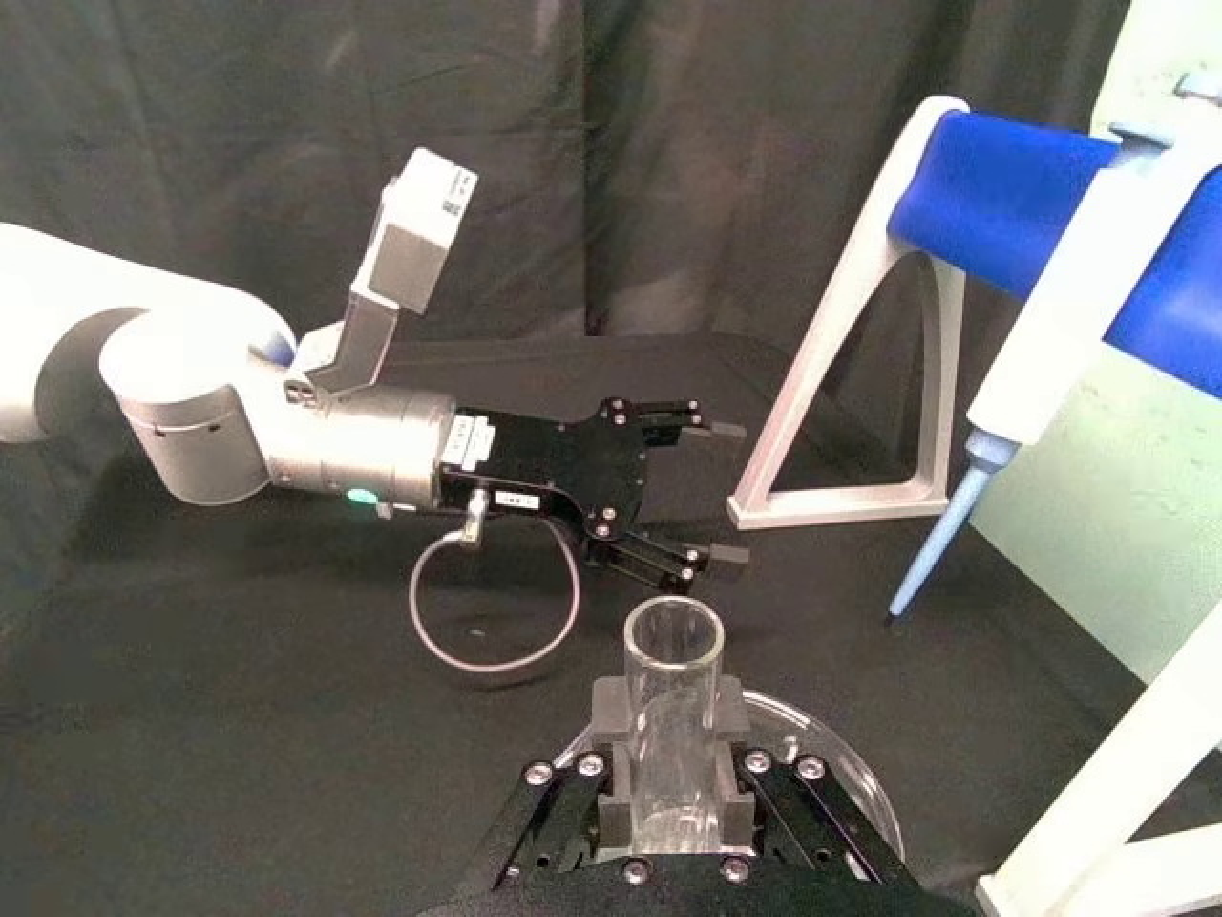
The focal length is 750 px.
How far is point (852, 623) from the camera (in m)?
0.445
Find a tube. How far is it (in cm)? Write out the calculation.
Pixel: (673, 631)
Endpoints: (631, 725), (713, 725)
Span in the image = 713 − 631 = 82 px
Physical span ≈ 1.5 cm
Depth = focal length × physical span ÷ span in the image = 750 × 1.5 ÷ 82 = 13.7 cm
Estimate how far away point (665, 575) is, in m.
0.346
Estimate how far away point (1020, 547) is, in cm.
86.2
